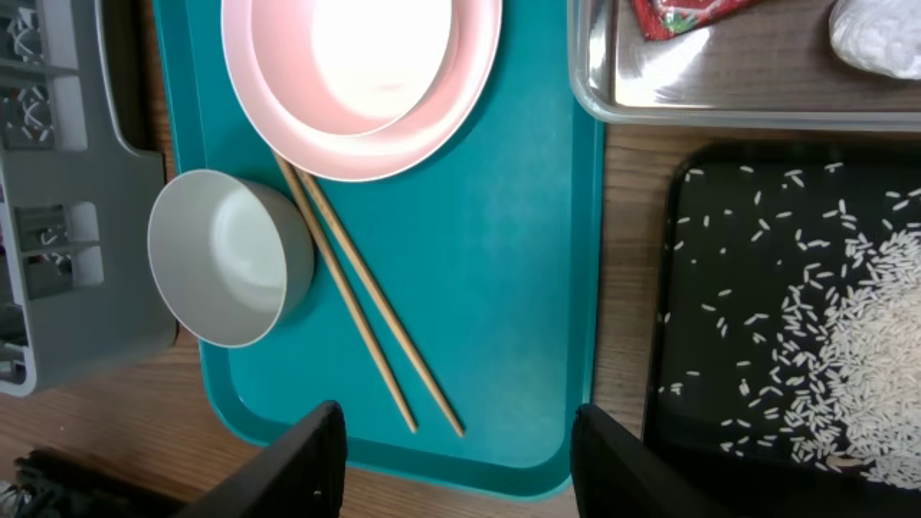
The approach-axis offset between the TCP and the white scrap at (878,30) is 0.140 m.
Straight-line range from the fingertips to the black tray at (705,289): 0.211 m.
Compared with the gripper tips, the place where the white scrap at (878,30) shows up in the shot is higher.
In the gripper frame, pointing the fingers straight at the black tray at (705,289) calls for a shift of 0.136 m to the right and 0.051 m down.
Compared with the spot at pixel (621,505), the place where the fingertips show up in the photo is higher.
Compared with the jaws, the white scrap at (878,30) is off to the right.
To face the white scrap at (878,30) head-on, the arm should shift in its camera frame up.
